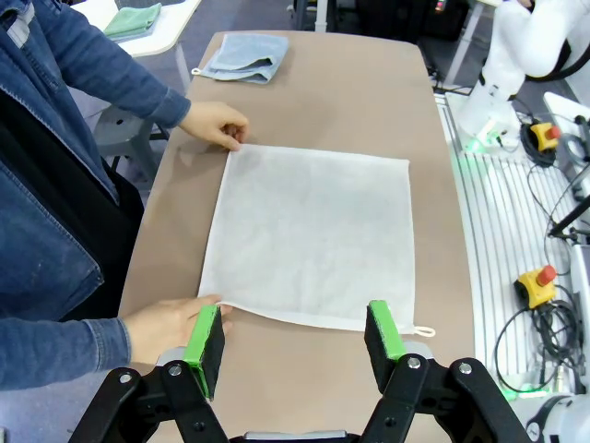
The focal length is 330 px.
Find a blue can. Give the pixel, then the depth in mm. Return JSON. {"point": null, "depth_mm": null}
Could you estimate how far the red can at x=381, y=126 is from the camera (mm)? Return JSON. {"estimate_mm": null}
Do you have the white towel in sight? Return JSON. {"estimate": true}
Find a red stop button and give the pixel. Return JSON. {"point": [545, 277]}
